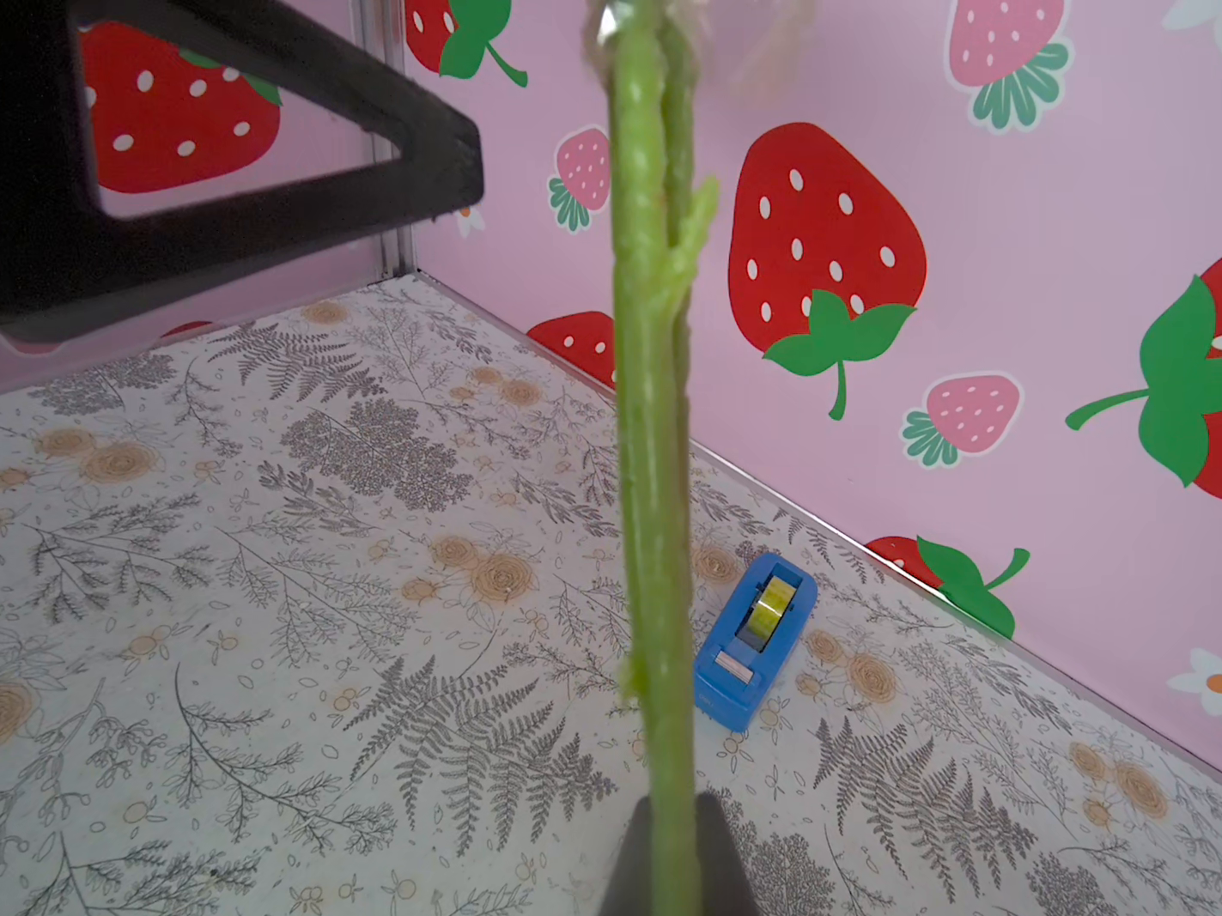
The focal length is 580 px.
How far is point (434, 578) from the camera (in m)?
0.415
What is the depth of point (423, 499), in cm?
46.1
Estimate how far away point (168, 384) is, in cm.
47.6
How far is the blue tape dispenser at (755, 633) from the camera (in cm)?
41.1
